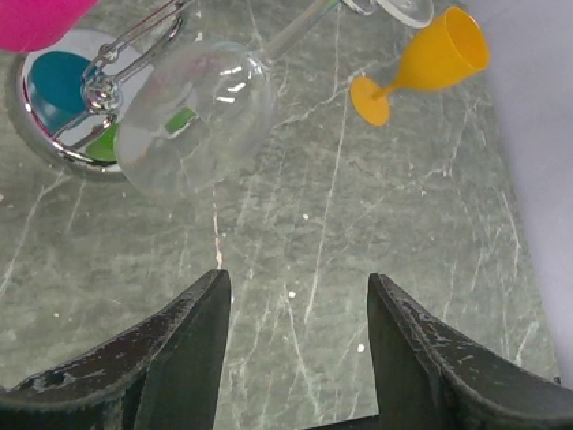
Operator: Which is closer: the surface at column 400, row 426, the surface at column 120, row 209?
Robot: the surface at column 400, row 426
Operator: Which is closer: the surface at column 115, row 415, the surface at column 434, row 234?
Robot: the surface at column 115, row 415
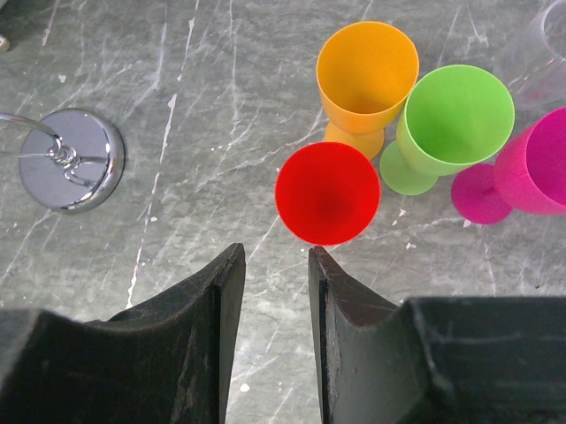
Operator: Which is closer: the surface at column 394, row 236, the surface at column 351, row 64?
Robot: the surface at column 351, row 64
